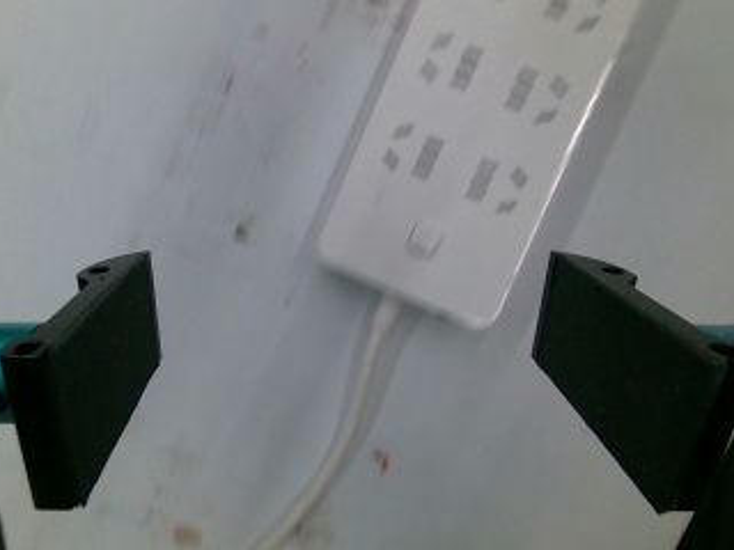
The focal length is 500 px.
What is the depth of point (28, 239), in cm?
26.9
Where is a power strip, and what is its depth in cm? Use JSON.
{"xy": [473, 136], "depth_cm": 21.6}
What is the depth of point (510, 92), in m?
0.213
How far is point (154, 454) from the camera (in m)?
0.266
